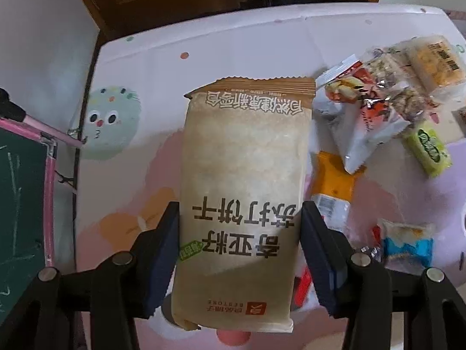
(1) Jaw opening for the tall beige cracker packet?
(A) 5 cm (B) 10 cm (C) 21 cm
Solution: (A) 5 cm
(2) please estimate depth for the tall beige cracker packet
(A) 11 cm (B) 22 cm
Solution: (A) 11 cm
